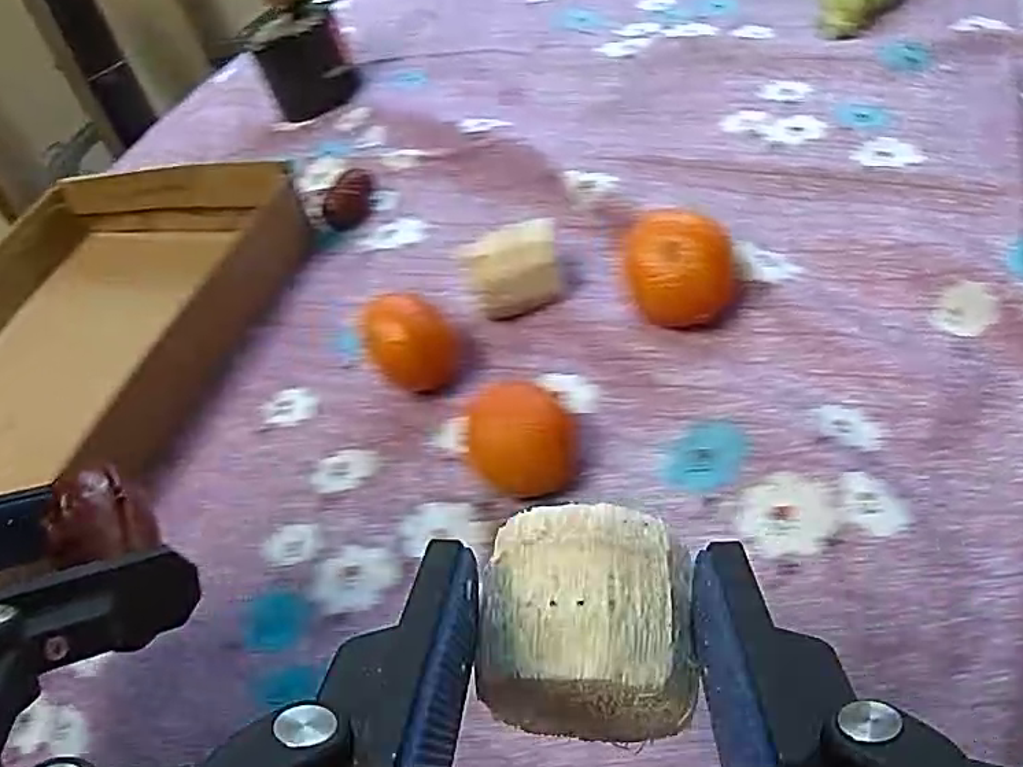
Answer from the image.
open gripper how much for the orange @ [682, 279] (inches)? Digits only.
1.4

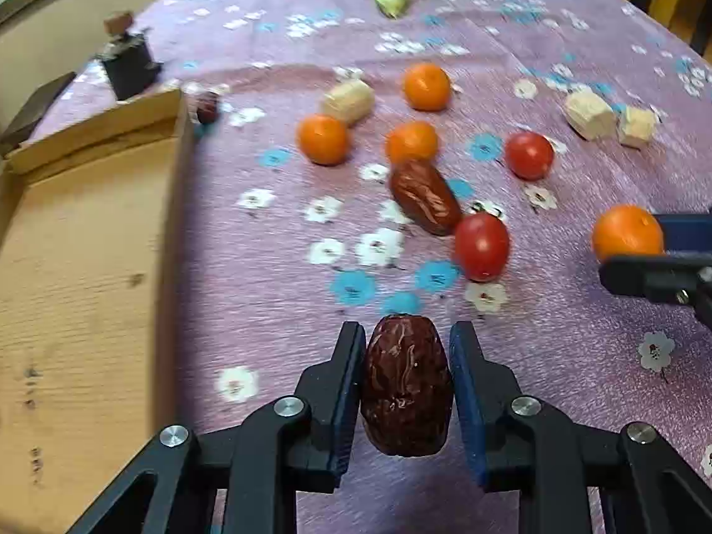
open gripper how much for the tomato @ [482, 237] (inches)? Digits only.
1.0

